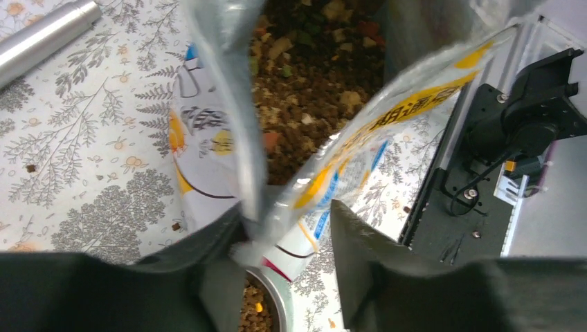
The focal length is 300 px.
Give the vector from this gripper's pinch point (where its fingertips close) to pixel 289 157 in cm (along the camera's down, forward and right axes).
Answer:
(-2.8, 8.0, -0.2)

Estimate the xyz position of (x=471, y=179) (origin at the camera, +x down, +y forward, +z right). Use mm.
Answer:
(14, 404, 242)

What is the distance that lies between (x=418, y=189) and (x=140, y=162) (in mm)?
351

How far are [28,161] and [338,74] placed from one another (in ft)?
1.136

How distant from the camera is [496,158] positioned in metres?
0.390

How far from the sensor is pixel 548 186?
42.9 centimetres

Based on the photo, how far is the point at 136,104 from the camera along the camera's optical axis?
0.363 metres

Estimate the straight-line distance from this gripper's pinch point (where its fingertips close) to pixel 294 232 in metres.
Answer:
0.056

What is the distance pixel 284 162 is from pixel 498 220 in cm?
33.9

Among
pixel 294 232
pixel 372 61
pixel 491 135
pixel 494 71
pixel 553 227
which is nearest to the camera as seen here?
pixel 294 232

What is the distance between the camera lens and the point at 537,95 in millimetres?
302

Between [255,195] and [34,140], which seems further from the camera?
[34,140]

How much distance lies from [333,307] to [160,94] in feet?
1.085

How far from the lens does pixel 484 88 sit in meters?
0.451

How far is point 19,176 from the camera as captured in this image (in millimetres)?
318

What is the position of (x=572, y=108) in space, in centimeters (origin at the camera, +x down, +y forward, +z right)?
(-5.7, 27.9, 26.3)

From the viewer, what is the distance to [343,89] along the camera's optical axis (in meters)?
0.254

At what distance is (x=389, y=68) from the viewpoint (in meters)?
0.252

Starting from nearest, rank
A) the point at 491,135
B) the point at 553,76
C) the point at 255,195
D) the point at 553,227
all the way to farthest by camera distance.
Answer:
the point at 255,195, the point at 553,76, the point at 491,135, the point at 553,227

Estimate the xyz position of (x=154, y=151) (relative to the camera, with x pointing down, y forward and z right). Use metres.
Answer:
(-0.021, 0.350, -0.167)

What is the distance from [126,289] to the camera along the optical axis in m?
0.044

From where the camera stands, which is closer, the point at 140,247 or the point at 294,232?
the point at 294,232

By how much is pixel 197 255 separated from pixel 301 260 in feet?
0.451

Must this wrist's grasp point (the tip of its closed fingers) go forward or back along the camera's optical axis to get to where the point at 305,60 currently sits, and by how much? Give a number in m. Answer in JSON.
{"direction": "forward", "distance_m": 0.123}

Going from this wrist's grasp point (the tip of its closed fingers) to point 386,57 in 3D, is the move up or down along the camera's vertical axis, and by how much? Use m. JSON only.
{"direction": "up", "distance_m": 0.116}

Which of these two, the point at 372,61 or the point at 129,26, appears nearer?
the point at 372,61

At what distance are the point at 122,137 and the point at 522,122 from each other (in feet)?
1.473
